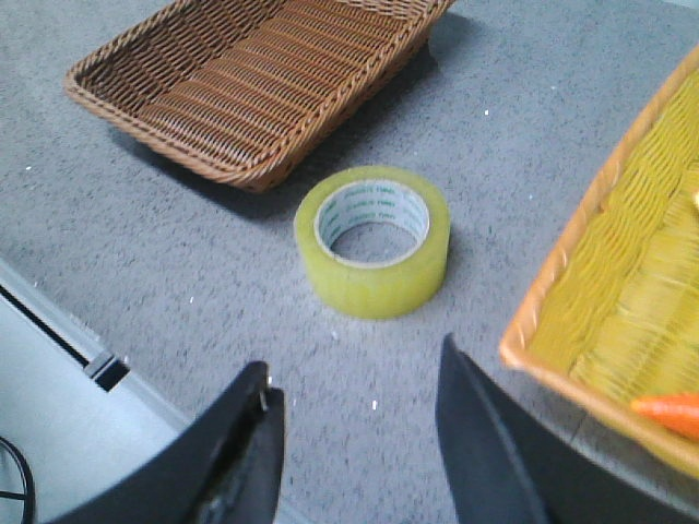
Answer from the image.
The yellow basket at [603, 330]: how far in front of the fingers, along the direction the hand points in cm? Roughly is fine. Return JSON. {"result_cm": 21}
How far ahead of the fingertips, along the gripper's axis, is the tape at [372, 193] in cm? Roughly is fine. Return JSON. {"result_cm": 30}
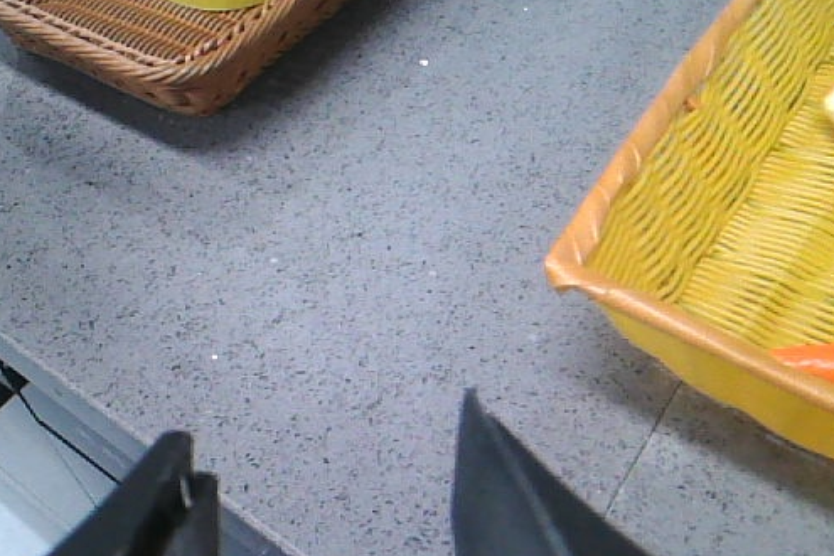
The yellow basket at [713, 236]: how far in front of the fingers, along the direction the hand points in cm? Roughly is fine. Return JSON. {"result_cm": 26}
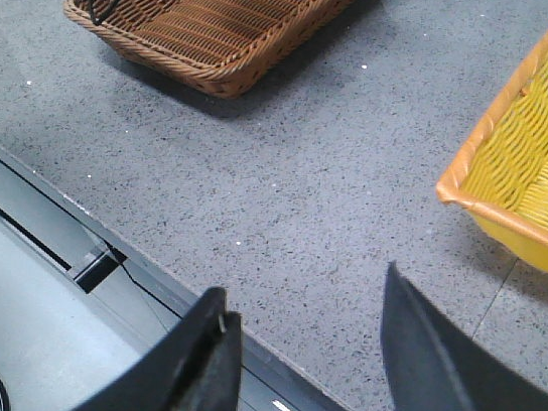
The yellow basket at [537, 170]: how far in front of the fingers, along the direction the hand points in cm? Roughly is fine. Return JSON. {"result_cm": 26}
